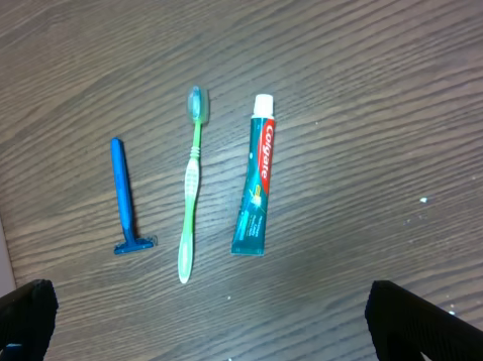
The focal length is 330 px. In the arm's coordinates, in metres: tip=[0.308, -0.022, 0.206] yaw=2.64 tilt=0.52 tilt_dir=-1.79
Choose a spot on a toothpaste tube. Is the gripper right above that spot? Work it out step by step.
Toothpaste tube: at (248, 243)
Where the gripper would land: (241, 234)
Error right in the picture ~ 0.006 m
Error up in the picture ~ -0.008 m
Picture right, in the arm's axes = (cos(yaw), sin(yaw)) = (cos(2.64), sin(2.64)) = (-0.877, 0.481)
Picture up, in the arm's axes = (-sin(yaw), cos(yaw)) = (-0.481, -0.877)
Move = error right * picture right + error up * picture up = 0.006 * (-0.877, 0.481) + (-0.008) * (-0.481, -0.877) = (-0.001, 0.010) m
Goal = tip + move = (0.308, -0.022) + (-0.001, 0.010) = (0.307, -0.012) m
Distance to move = sqrt((-0.001)**2 + 0.010**2) = 0.010 m
Lined up (within 0.02 m)? 0.010 < 0.02, so yes
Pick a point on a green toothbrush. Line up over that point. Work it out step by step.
Green toothbrush: at (196, 100)
Where the gripper would land: (241, 234)
Error right in the picture ~ -0.043 m
Error up in the picture ~ 0.125 m
Picture right, in the arm's axes = (cos(yaw), sin(yaw)) = (cos(2.64), sin(2.64)) = (-0.877, 0.481)
Picture up, in the arm's axes = (-sin(yaw), cos(yaw)) = (-0.481, -0.877)
Move = error right * picture right + error up * picture up = -0.043 * (-0.877, 0.481) + 0.125 * (-0.481, -0.877) = (-0.022, -0.130) m
Goal = tip + move = (0.308, -0.022) + (-0.022, -0.130) = (0.286, -0.152) m
Distance to move = sqrt((-0.022)**2 + (-0.130)**2) = 0.132 m
Lined up before moving (within 0.02 m)? 0.132 >= 0.02, so no
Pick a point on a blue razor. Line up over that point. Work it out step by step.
Blue razor: at (133, 245)
Where the gripper would land: (241, 234)
Error right in the picture ~ -0.105 m
Error up in the picture ~ -0.014 m
Picture right, in the arm's axes = (cos(yaw), sin(yaw)) = (cos(2.64), sin(2.64)) = (-0.877, 0.481)
Picture up, in the arm's axes = (-sin(yaw), cos(yaw)) = (-0.481, -0.877)
Move = error right * picture right + error up * picture up = -0.105 * (-0.877, 0.481) + (-0.014) * (-0.481, -0.877) = (0.099, -0.038) m
Goal = tip + move = (0.308, -0.022) + (0.099, -0.038) = (0.407, -0.060) m
Distance to move = sqrt(0.099**2 + (-0.038)**2) = 0.106 m
Lined up before moving (within 0.02 m)? 0.106 >= 0.02, so no
